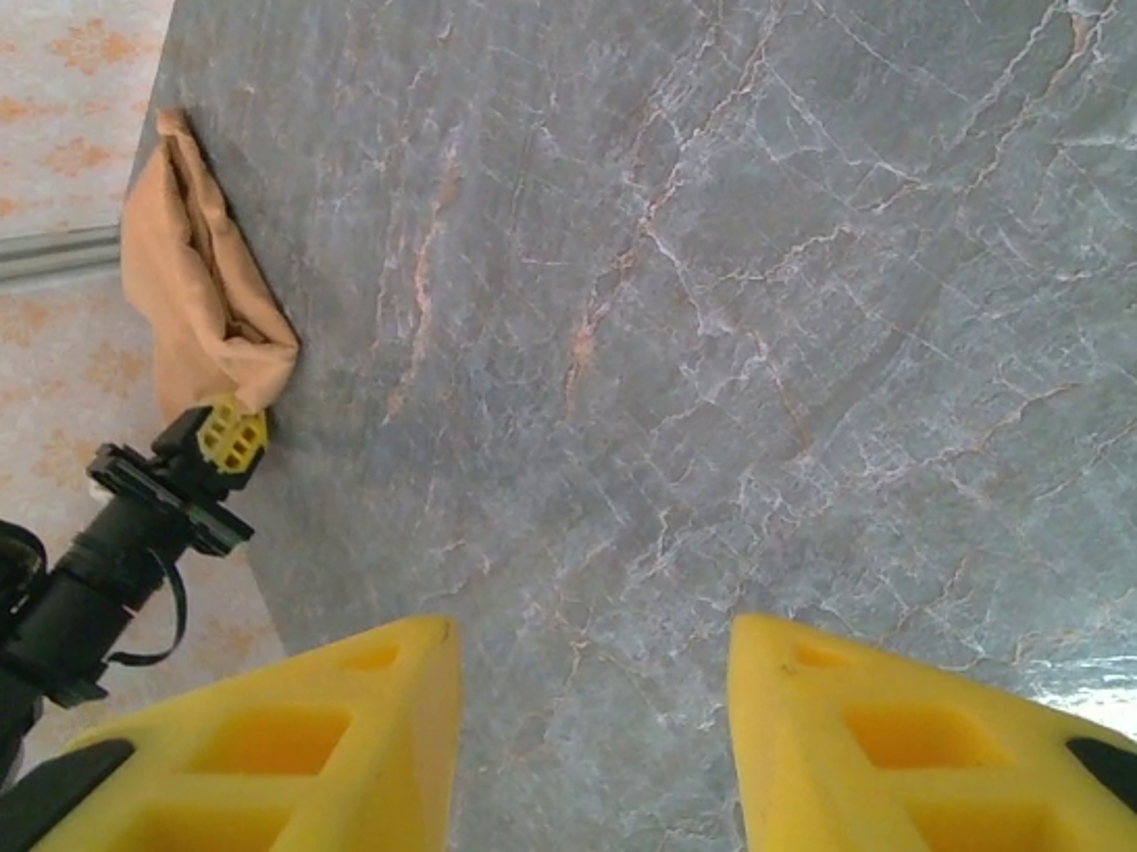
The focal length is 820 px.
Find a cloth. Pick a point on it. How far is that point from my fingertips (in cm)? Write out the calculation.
Where the fingertips would meet: pixel (594, 651), depth ≈ 9.3 cm
Cloth: pixel (223, 340), depth ≈ 51.7 cm
Ahead = object depth - fingertip depth = 51.7 - 9.3 = 42.4 cm
Right of the fingertips ≈ -23.5 cm
Down from the fingertips ≈ -3.8 cm
Distance = sqrt(ahead^2 + right^2 + down^2) = sqrt(42.4^2 + (-23.5)^2 + (-3.8)^2) = 48.6 cm
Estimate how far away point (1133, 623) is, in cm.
19.9
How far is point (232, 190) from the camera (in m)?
0.534
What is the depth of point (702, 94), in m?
0.250
